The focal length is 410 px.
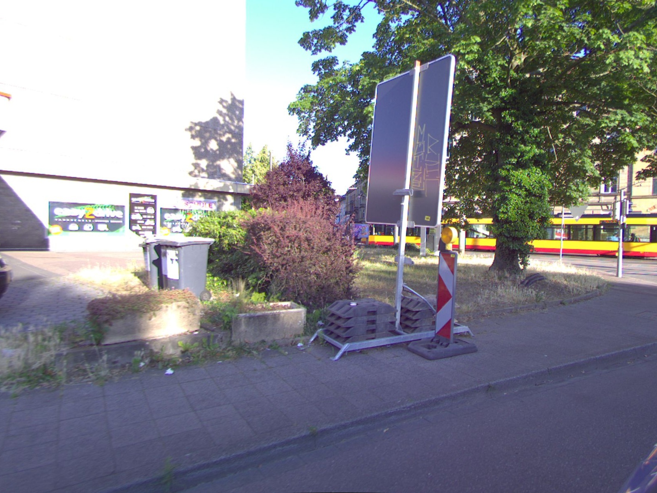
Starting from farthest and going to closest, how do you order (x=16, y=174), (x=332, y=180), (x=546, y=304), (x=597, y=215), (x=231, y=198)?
(x=597, y=215), (x=231, y=198), (x=16, y=174), (x=332, y=180), (x=546, y=304)

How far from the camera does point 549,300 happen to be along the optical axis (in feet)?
26.3

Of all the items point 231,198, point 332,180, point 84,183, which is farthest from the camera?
point 231,198

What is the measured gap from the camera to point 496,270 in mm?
10454

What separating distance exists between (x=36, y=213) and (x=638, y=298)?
23.5 m

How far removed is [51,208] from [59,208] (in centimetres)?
30

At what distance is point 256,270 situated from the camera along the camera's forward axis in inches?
277

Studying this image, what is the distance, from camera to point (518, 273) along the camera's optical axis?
33.1 feet

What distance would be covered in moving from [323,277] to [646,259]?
28497mm

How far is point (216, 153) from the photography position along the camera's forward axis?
2582cm

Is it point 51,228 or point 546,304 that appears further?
point 51,228

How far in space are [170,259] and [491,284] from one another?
689 centimetres

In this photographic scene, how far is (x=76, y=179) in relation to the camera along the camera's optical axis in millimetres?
20727

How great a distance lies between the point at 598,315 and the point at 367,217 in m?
4.67

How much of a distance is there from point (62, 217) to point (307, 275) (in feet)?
62.9

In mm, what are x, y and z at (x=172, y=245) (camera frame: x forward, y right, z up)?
(6583, -2484, 22)

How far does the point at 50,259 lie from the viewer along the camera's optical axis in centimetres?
1438

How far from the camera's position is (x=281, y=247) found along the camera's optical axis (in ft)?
20.0

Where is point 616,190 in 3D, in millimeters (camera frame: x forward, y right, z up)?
(36548, 26383, 4966)

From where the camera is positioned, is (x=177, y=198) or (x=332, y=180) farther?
(x=177, y=198)

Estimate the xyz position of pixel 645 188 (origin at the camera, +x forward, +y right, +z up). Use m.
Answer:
(35.17, 28.06, 4.92)

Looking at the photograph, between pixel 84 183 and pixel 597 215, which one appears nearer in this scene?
pixel 84 183

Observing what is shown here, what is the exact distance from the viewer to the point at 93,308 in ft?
13.8
